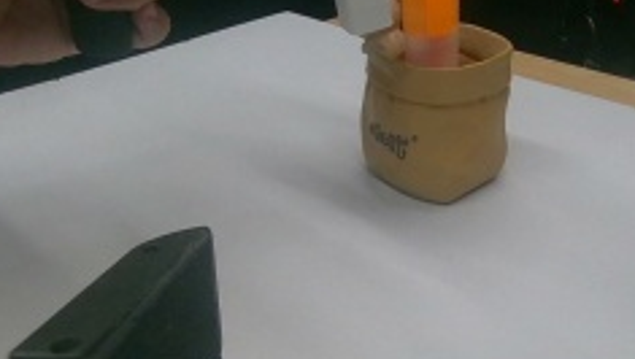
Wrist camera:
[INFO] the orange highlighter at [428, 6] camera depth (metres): 0.27
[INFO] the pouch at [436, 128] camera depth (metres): 0.29
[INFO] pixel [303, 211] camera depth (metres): 0.32
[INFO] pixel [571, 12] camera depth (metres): 1.75
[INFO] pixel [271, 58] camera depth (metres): 0.55
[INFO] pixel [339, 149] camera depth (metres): 0.38
